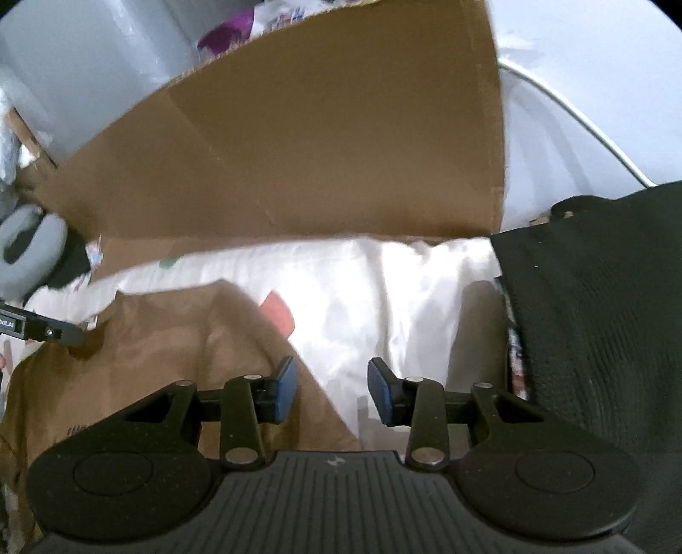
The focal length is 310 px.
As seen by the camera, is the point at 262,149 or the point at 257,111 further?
the point at 262,149

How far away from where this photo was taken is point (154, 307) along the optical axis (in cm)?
34.9

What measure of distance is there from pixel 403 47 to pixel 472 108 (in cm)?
5.6

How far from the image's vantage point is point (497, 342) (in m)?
0.197

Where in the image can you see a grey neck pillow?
(30,256)

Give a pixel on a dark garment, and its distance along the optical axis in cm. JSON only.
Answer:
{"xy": [597, 320], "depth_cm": 9.2}

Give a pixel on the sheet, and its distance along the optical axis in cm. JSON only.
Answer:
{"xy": [384, 290], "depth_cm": 24.5}

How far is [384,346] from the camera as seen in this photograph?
8.87 inches

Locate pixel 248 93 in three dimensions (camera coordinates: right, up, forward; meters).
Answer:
(-0.065, 0.142, 0.192)

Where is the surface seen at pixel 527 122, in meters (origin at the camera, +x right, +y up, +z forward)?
(0.131, 0.117, 0.171)

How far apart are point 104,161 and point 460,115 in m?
0.477

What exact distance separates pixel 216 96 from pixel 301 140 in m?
0.078

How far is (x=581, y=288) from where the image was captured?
107 mm

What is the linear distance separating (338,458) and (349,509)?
0.046 feet

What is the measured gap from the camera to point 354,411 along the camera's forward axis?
21.3cm

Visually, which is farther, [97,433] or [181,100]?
[181,100]

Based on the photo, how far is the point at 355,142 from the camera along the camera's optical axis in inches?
8.37

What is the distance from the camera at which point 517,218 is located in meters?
0.238

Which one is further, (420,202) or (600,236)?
(420,202)

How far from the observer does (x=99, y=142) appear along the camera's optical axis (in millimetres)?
320
